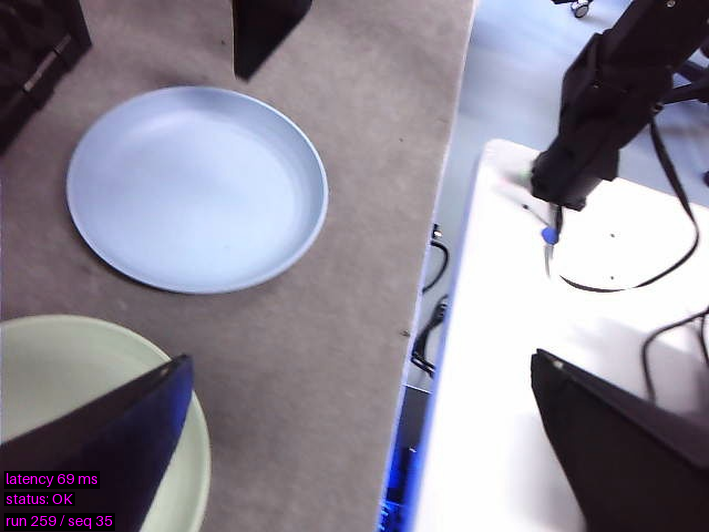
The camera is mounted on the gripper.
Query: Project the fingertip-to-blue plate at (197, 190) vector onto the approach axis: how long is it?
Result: Around 0.309 m forward.
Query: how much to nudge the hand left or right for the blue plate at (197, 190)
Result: Something like 0.141 m to the left.
